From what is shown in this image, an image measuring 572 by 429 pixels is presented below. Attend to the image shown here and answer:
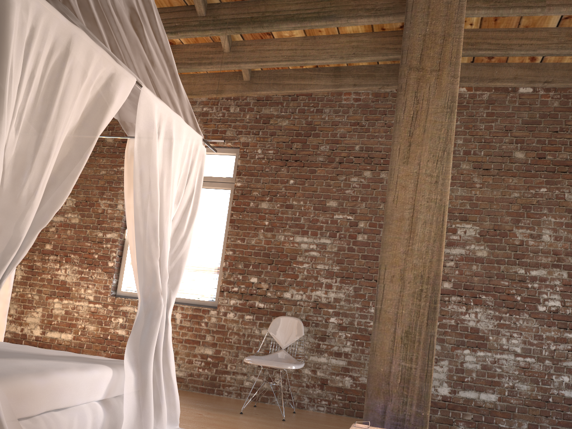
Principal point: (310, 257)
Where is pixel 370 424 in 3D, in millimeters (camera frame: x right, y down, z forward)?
(269, 749, 2201)

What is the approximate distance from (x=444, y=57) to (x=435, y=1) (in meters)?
0.30

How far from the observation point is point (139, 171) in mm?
2873

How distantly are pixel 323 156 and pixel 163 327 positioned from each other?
2.74 metres

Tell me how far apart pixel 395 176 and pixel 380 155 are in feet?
9.32

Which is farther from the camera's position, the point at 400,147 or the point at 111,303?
the point at 111,303

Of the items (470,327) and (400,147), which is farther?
(470,327)

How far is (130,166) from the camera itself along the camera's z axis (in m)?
3.64

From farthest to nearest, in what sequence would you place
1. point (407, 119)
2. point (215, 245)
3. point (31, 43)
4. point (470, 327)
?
point (215, 245), point (470, 327), point (407, 119), point (31, 43)

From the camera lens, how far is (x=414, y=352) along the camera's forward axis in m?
2.20

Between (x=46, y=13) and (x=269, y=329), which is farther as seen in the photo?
(x=269, y=329)

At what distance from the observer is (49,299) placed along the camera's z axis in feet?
18.6

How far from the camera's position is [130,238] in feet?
11.3

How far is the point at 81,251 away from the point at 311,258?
272cm

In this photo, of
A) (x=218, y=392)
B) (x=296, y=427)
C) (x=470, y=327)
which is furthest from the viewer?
(x=218, y=392)

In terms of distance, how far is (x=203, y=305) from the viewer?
5.37 m

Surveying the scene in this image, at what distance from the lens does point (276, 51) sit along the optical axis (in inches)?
188

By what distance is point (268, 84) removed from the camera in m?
5.39

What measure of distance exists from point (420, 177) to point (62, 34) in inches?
67.2

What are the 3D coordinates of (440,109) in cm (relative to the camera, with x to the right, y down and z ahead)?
(61, -70, 233)

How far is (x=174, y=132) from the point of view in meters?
3.08

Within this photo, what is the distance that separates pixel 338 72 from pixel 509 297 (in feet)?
9.47

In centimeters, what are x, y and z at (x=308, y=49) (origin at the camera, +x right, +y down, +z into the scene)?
(-3, -198, 470)
